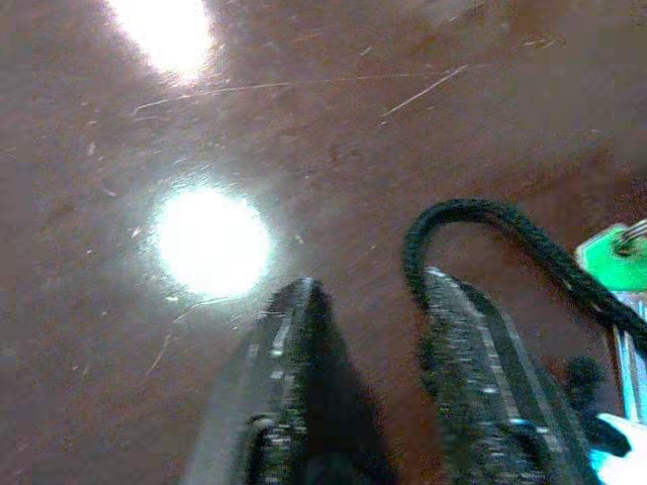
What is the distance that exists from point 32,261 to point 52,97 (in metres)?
0.068

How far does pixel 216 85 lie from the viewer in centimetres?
15.3

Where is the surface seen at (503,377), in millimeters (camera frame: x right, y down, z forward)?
(31, 24, 71)

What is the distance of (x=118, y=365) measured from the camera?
0.373 ft

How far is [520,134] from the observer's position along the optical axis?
0.448 ft

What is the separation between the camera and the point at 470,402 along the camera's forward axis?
70mm

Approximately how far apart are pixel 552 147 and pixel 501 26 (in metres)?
0.055

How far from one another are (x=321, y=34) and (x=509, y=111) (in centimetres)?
7.7

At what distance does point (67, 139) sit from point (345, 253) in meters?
0.110

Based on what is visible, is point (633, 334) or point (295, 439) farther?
point (633, 334)

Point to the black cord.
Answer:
[475,216]

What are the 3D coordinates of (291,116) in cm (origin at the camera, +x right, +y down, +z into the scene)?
(-1.3, -4.4, 14.7)

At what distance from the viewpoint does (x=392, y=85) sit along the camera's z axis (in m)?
0.149

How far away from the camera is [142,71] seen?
0.516ft

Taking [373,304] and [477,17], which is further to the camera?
[477,17]

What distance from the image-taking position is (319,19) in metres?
0.163

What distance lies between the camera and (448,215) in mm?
128

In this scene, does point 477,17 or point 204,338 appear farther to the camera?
point 477,17
